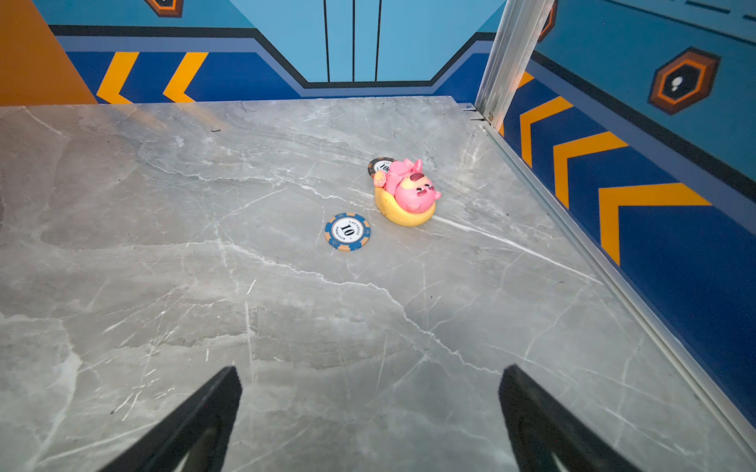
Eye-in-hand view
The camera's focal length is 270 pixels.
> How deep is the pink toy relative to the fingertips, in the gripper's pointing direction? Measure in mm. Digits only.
159
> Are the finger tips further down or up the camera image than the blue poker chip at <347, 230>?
down
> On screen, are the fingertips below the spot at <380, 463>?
no
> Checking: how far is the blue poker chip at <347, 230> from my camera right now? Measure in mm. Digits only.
234
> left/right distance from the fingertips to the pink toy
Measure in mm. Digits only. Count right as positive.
34
